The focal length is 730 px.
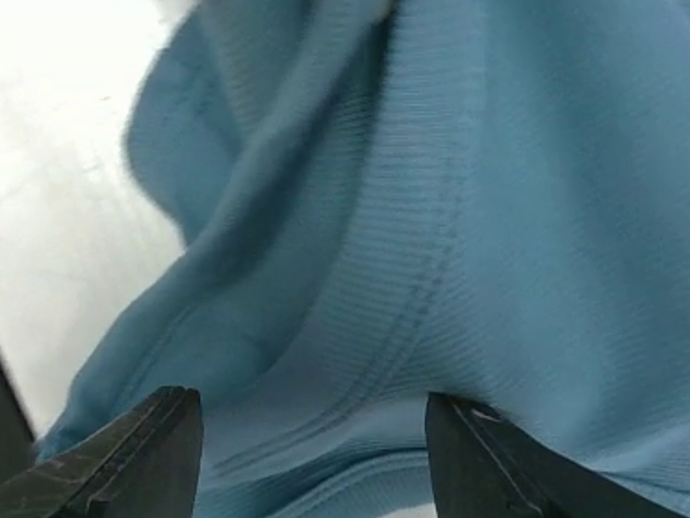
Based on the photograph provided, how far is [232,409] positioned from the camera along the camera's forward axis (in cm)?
15.7

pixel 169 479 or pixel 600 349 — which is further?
pixel 600 349

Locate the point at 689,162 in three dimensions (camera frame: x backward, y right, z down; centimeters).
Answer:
(-14.3, 6.6, -1.8)

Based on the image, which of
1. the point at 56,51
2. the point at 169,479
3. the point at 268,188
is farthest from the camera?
the point at 56,51

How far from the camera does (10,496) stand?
8.4cm

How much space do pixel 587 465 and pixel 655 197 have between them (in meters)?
0.057

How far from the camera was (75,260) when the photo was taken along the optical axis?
0.195m

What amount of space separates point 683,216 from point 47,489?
12.2 cm

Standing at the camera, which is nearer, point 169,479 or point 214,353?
point 169,479

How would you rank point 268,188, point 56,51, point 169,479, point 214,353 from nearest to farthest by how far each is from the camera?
point 169,479 → point 268,188 → point 214,353 → point 56,51

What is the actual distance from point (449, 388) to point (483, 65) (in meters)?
0.058

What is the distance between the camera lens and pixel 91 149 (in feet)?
0.618

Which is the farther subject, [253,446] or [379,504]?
[379,504]

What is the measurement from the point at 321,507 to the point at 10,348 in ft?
0.319

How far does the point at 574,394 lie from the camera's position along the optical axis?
148 millimetres

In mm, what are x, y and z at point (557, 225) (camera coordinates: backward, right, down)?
(-144, 41, -6)

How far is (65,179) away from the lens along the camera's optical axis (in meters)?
0.189

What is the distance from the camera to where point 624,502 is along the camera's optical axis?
84 mm

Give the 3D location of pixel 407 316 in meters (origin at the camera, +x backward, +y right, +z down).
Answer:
(-0.130, 0.011, 0.010)

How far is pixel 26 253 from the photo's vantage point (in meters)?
0.193

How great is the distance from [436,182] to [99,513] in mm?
75

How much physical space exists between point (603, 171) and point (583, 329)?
31 mm

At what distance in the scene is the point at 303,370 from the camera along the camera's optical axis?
0.467 feet
